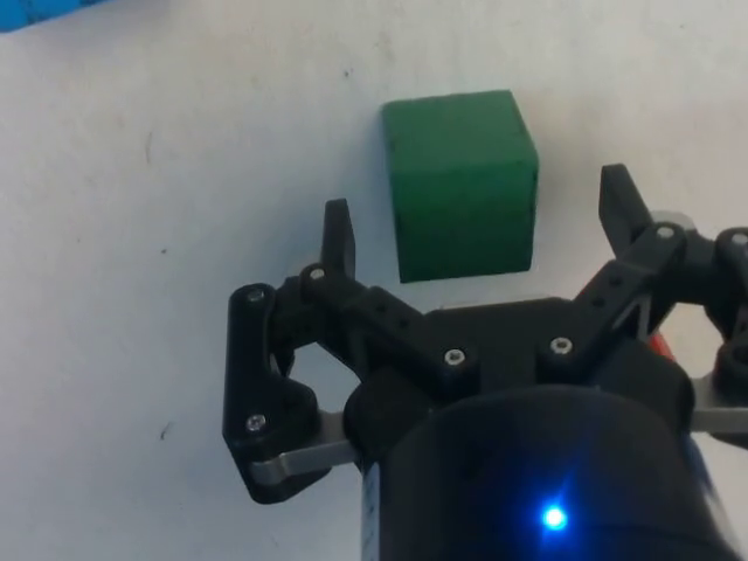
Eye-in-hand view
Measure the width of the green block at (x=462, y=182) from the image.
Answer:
4.8 cm
